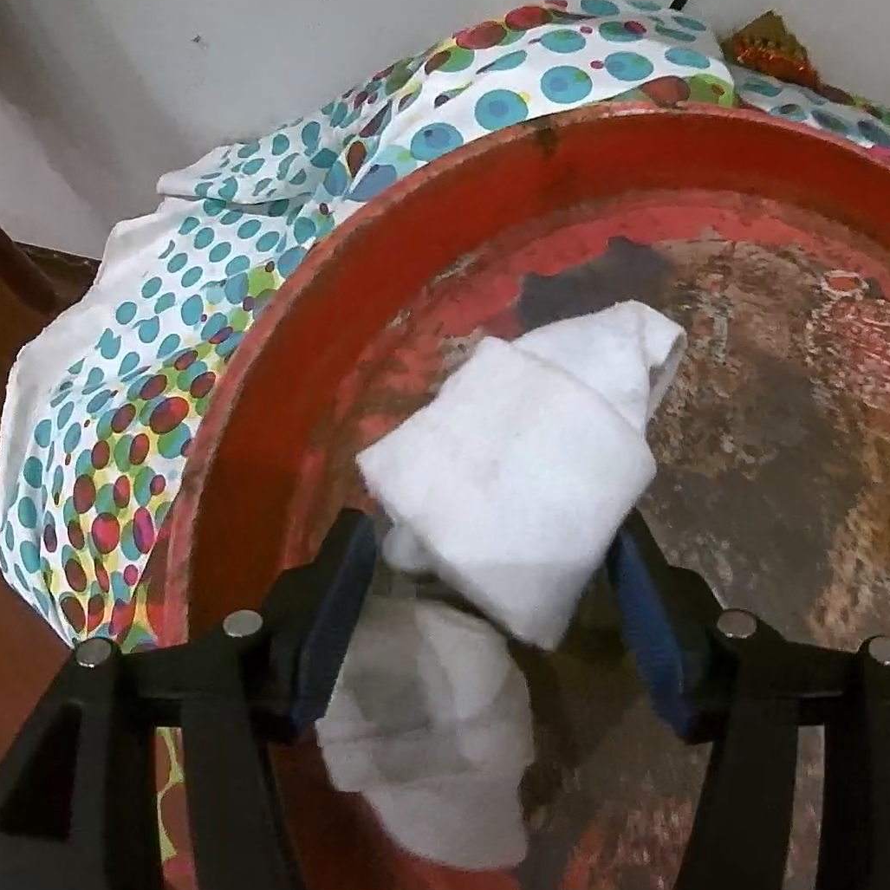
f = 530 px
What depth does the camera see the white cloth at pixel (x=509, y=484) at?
It's roughly 10.8 centimeters from the lens.
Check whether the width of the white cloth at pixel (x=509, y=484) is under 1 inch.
No.
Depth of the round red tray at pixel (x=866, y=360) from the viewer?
Somewhere near 16.1 centimeters.
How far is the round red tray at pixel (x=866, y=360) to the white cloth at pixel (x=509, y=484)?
Estimated: 14.8 centimeters.
